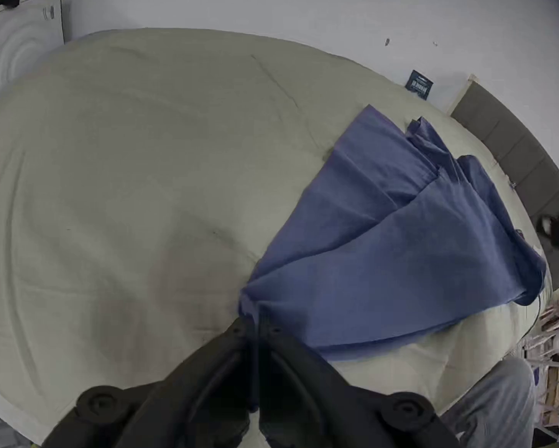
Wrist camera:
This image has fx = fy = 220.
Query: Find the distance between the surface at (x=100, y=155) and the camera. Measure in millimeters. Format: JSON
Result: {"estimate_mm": 149}
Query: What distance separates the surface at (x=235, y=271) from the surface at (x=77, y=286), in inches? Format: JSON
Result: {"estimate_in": 4.4}
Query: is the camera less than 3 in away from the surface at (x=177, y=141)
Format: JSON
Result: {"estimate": false}
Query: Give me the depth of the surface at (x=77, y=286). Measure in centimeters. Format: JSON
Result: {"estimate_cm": 9.7}
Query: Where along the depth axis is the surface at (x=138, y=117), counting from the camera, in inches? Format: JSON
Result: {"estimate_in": 7.4}
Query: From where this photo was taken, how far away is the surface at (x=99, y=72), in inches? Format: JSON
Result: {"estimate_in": 9.4}
